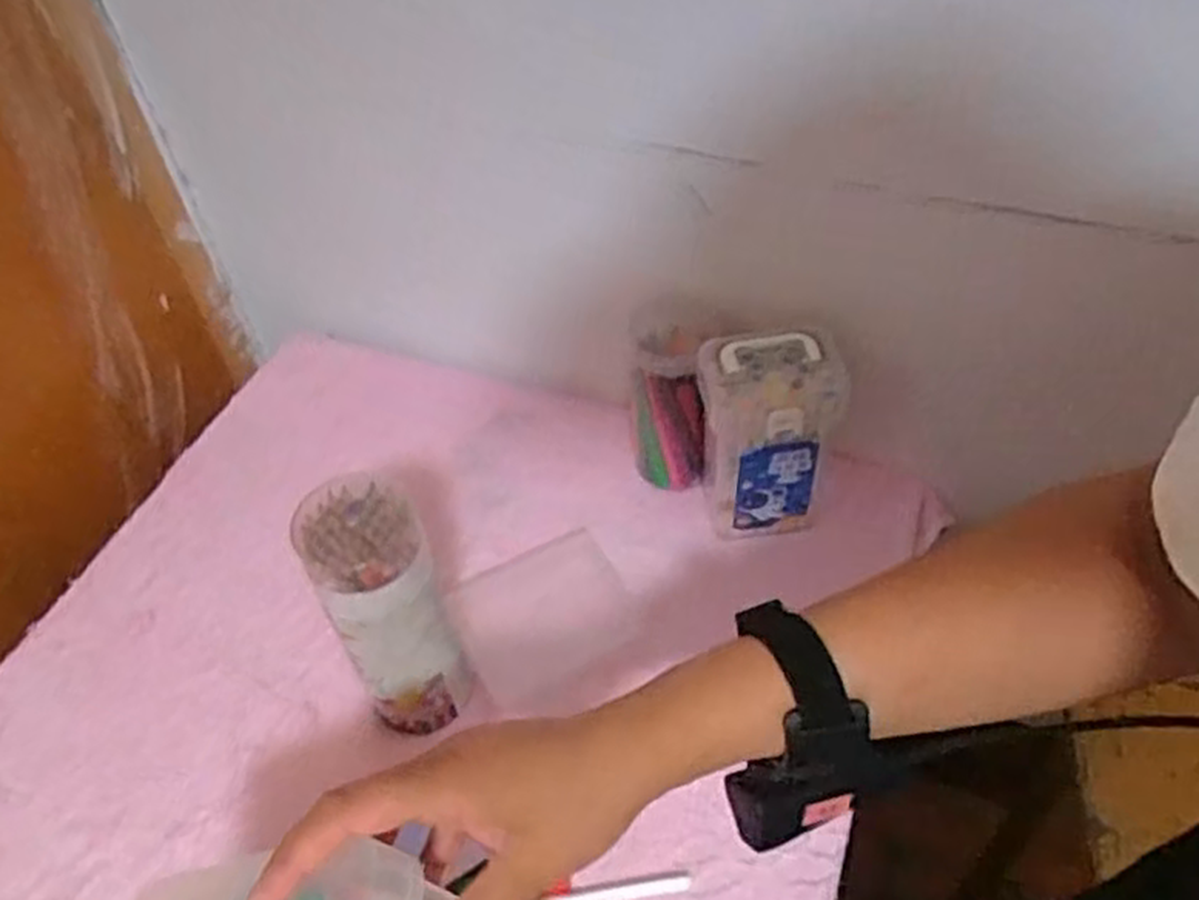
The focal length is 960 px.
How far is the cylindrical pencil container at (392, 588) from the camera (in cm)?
56.7
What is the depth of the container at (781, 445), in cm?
66.3
